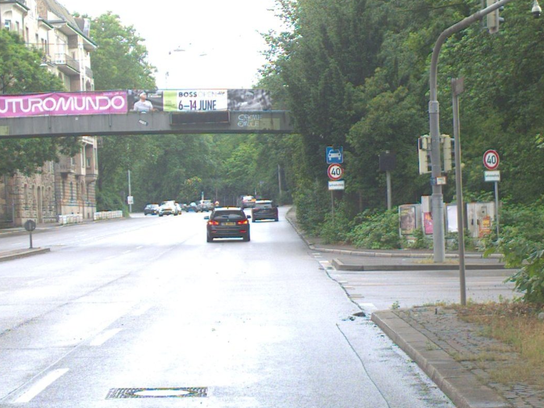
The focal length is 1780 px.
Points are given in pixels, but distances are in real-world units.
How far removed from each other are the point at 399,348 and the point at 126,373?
3.48 metres

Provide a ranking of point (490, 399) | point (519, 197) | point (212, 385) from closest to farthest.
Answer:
point (490, 399), point (212, 385), point (519, 197)

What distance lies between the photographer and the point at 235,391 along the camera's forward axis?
14.9 metres

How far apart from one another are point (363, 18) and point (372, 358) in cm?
4813

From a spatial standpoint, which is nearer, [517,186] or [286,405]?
[286,405]

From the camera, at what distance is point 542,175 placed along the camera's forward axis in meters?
58.7

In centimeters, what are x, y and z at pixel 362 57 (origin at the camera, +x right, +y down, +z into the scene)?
(324, -523, 6417)

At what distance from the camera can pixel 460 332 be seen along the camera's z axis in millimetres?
19479

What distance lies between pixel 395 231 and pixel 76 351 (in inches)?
1529

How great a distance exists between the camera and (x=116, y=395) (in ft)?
47.8

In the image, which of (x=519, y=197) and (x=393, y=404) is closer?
(x=393, y=404)

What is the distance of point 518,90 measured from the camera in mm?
59162

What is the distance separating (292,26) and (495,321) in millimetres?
53100

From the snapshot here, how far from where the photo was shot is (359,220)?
6236 centimetres

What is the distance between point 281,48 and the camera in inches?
2814

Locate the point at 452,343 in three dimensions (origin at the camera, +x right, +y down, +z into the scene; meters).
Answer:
(1.82, 1.39, 17.93)

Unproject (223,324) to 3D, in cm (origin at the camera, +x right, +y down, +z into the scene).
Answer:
(-63, 158, 2345)

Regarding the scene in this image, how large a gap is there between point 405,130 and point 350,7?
6.43 meters

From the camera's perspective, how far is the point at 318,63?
6572cm

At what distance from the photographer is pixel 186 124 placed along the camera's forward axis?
7477 cm

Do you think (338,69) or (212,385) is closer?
(212,385)

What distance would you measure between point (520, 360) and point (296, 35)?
56258 mm

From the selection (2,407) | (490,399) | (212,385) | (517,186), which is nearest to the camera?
(490,399)
